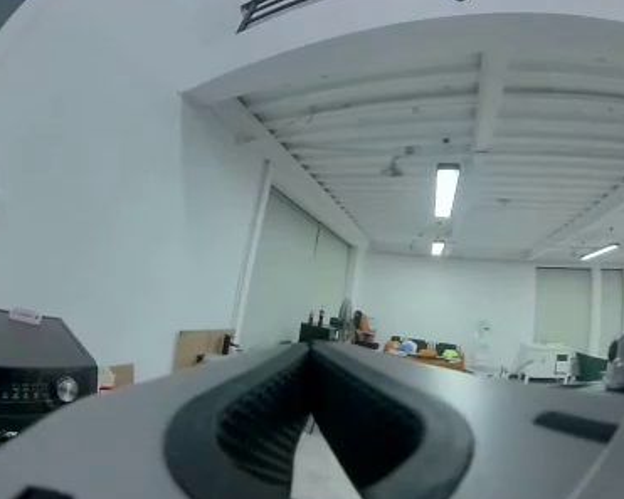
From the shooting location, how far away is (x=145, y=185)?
1328 mm

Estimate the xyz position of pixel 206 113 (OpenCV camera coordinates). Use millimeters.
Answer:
(-796, -1006, 1641)

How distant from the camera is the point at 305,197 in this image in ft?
10.249

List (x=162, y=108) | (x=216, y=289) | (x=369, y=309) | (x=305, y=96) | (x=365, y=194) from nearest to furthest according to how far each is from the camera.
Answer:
(x=162, y=108) → (x=305, y=96) → (x=216, y=289) → (x=365, y=194) → (x=369, y=309)

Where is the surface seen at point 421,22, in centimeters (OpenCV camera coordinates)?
(47.3, -94.3, 77.4)

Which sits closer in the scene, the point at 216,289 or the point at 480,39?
the point at 480,39

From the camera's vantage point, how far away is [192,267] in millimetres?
1734

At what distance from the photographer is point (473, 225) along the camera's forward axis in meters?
3.569

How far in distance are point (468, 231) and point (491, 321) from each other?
2.413 m

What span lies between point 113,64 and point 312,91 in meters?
1.301

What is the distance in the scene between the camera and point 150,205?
1.380 meters

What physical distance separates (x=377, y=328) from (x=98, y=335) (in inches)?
206.82

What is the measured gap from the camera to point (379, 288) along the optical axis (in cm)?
562.6

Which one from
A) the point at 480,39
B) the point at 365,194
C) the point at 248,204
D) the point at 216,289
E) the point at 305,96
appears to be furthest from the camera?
the point at 365,194

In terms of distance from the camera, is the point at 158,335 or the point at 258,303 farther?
the point at 258,303

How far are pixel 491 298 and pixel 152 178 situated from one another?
6108 millimetres

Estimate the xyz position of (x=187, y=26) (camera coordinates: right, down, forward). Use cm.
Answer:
(-90.2, -158.6, 129.4)

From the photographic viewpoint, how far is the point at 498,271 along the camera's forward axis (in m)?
4.822

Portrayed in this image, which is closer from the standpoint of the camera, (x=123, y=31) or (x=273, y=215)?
(x=123, y=31)

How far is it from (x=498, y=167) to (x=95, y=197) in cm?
311.3

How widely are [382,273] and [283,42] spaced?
516.8 cm

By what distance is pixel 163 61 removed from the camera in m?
1.235

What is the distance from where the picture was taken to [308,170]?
2918 mm
